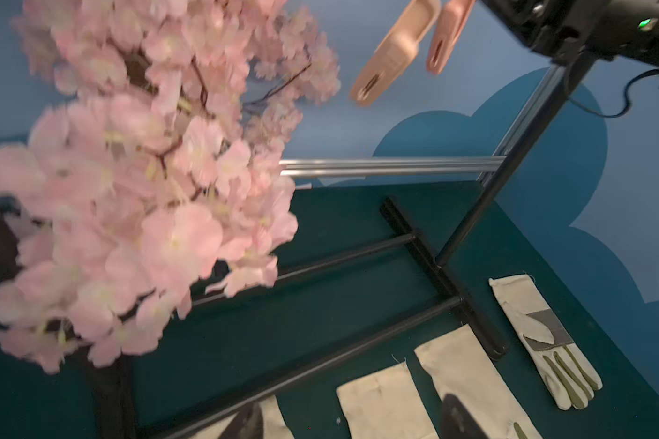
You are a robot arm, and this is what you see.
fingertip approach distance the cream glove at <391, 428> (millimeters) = 214
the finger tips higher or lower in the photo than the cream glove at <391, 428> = higher
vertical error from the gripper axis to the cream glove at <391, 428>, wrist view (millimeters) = down by 352
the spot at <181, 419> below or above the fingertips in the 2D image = below
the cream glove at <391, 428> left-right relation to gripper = right
